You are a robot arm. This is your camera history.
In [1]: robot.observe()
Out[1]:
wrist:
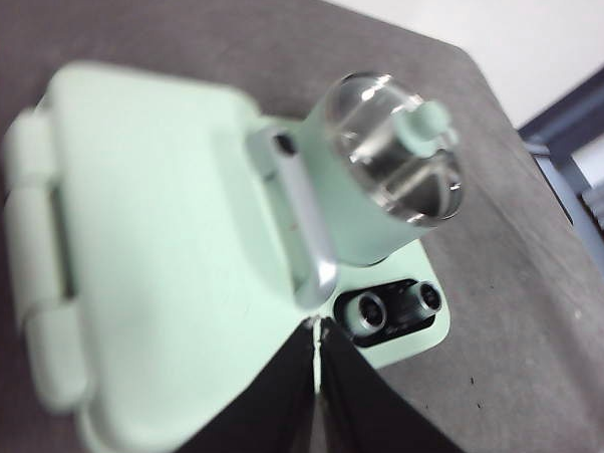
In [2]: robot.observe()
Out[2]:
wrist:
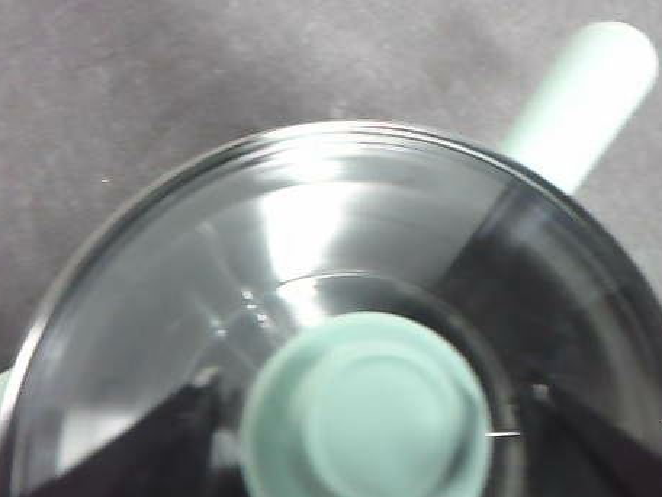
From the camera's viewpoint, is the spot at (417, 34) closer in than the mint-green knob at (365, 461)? No.
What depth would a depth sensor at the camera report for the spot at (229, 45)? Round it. About 35 centimetres.
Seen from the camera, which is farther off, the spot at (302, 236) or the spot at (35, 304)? The spot at (35, 304).
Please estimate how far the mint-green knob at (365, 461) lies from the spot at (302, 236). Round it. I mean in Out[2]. About 8 centimetres.
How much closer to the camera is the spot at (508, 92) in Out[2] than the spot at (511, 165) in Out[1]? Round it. 53 centimetres.
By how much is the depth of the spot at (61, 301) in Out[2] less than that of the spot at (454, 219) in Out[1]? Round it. 51 centimetres.
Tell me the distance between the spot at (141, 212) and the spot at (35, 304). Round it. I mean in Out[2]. About 17 centimetres.
